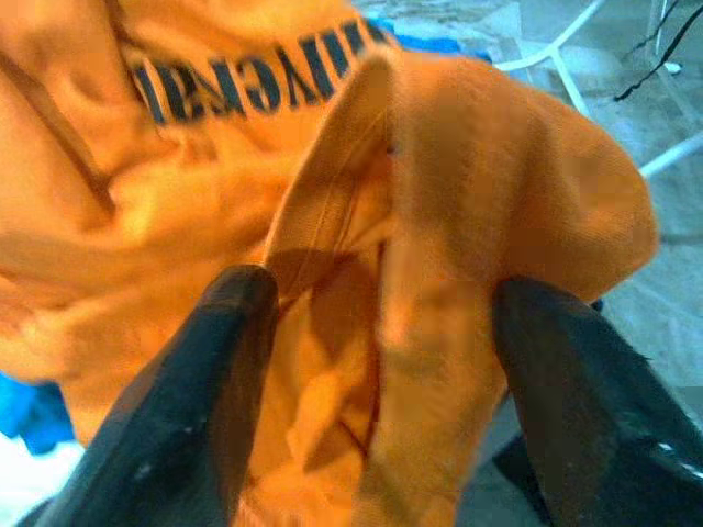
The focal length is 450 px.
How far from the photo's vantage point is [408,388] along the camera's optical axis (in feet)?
0.318

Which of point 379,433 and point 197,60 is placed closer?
point 379,433

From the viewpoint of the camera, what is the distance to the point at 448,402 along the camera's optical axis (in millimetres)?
98

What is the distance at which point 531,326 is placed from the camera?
0.081 m

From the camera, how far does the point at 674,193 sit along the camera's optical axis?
91.4 centimetres

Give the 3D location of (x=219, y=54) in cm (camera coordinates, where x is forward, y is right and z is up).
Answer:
(13.2, -4.0, 6.2)

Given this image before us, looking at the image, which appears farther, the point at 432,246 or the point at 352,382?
the point at 352,382

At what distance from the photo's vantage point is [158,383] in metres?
0.061

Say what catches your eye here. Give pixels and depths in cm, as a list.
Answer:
- orange shirt (441,165): 8.6 cm

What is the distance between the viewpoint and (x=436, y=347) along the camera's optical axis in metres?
0.093

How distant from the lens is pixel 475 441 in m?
0.106

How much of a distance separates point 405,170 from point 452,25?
123.8 centimetres

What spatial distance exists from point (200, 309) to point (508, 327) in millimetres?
59

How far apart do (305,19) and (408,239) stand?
0.092 metres

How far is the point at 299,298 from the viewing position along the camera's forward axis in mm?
122

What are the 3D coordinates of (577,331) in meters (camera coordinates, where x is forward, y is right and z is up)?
(0.071, 0.035, -0.011)

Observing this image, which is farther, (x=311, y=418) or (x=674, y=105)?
(x=674, y=105)

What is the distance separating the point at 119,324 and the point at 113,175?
4.1 centimetres
